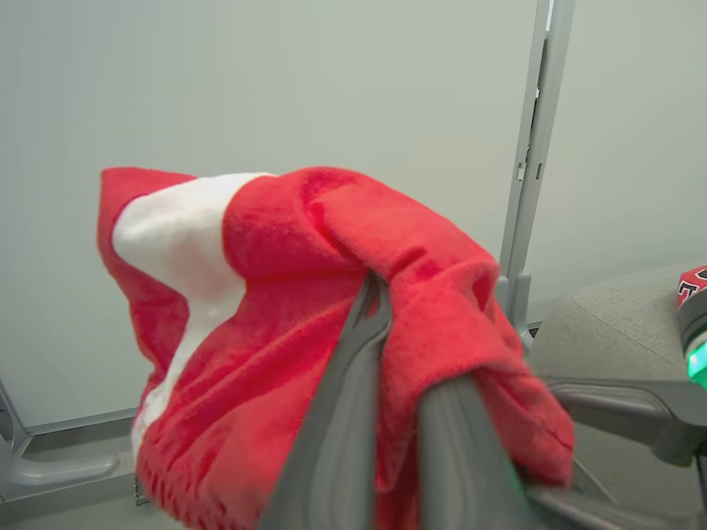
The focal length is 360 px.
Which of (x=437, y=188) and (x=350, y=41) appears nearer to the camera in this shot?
(x=350, y=41)

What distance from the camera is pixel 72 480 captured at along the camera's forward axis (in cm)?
55.3

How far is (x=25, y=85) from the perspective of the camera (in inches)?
17.98

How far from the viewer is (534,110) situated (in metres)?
0.678

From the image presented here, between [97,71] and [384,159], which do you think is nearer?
[97,71]

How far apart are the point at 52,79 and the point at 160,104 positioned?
4.91 inches

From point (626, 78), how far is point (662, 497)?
0.785m

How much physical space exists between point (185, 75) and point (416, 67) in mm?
354

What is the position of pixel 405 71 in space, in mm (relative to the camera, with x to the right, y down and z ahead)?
(87, -323, 580)

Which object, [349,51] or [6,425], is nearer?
[349,51]

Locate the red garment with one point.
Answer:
[399,347]

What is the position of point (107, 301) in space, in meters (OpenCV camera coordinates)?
(-0.386, 0.057, 0.593)

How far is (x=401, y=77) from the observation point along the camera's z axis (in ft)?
1.909

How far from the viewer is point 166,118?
516 mm

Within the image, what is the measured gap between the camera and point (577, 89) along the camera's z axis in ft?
2.232

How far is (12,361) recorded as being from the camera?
0.586 m

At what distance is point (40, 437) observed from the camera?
661mm

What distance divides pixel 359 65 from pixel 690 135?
90.0 cm
